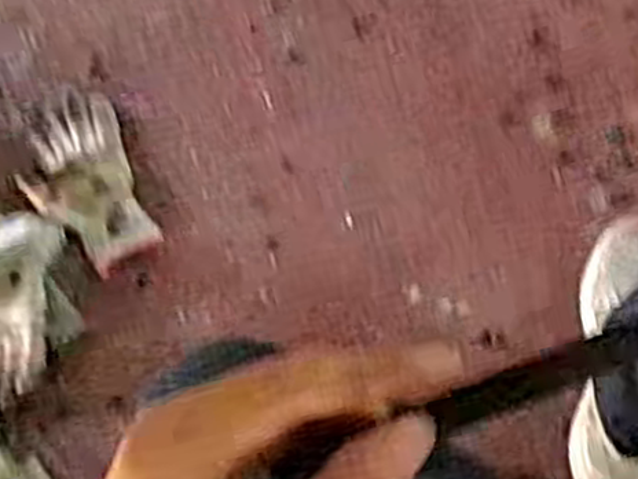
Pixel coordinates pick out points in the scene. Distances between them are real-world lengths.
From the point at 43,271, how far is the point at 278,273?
0.791 ft

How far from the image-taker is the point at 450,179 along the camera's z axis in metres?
1.103

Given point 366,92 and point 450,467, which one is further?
point 366,92

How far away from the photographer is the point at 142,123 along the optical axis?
46.62 inches

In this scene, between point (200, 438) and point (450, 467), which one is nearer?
point (200, 438)

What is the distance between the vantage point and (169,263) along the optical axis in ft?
3.749

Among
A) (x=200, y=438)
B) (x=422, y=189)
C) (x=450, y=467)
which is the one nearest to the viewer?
(x=200, y=438)

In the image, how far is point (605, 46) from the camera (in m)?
1.122

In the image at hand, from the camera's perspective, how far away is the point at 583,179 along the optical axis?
1.087 metres

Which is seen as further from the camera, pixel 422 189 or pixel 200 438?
pixel 422 189

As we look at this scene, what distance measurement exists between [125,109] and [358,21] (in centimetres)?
27.2

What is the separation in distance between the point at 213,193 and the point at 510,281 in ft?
1.104

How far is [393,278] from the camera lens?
1.101 metres

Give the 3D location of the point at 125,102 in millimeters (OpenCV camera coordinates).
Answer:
(-205, -148, 1191)

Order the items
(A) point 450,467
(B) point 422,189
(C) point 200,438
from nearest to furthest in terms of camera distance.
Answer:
(C) point 200,438
(A) point 450,467
(B) point 422,189

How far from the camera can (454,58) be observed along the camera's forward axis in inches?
44.57

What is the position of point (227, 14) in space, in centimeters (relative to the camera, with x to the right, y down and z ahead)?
(-9.6, -24.7, 119.1)

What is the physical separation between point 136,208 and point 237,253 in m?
0.116

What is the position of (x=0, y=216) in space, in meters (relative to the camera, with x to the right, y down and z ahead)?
(-0.329, -0.022, 1.162)

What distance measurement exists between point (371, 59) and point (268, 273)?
260mm

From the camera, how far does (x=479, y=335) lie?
1059mm

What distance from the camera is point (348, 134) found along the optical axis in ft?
3.750

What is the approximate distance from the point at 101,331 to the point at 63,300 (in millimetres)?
50
